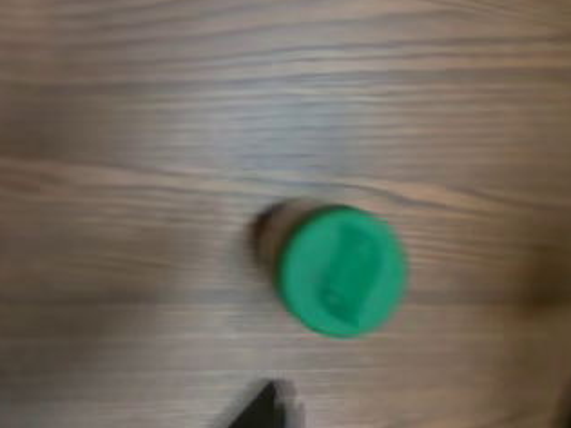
- Check whether the distance from the camera to point (222, 182) exceeds 200 millimeters. True or false?
- true
- What's the depth to point (544, 307)?
- around 416 millimeters
- If you measured straight from point (222, 182) to point (405, 305) with a ruler, what would you get?
- around 146 millimeters
- Which lies at the greater depth: point (28, 350) or point (553, 162)?
- point (553, 162)
- Depth estimate for point (354, 307), please.
- around 296 millimeters
- Say the depth of point (405, 305).
- around 394 millimeters
- Point (227, 26) closer than 200 millimeters to the lens? True or false?
- false
